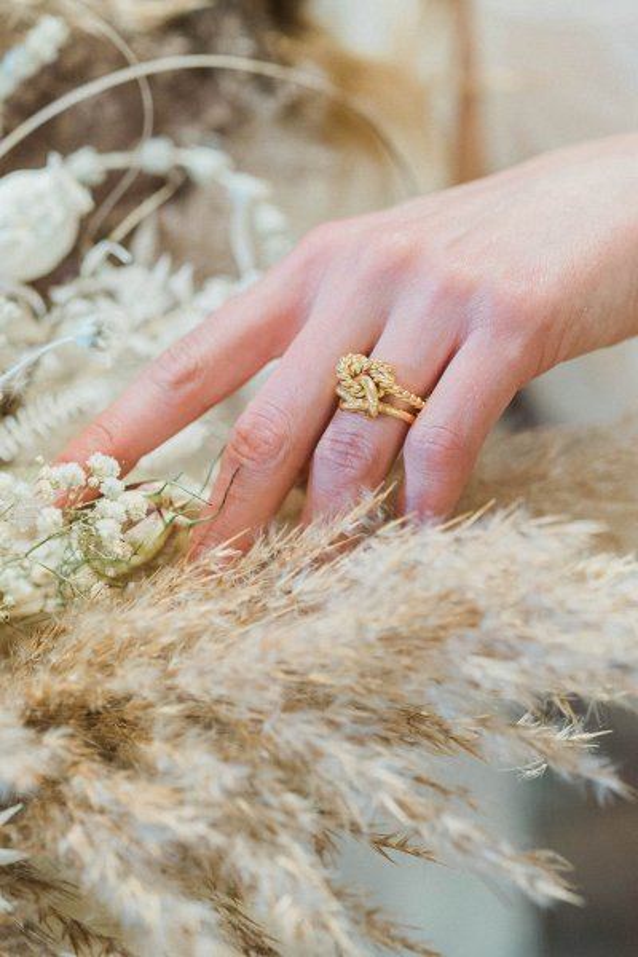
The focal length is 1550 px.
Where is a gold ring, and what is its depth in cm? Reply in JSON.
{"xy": [372, 388], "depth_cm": 33.2}
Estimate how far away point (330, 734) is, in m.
0.266
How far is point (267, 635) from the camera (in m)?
0.268
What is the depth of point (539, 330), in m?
0.342
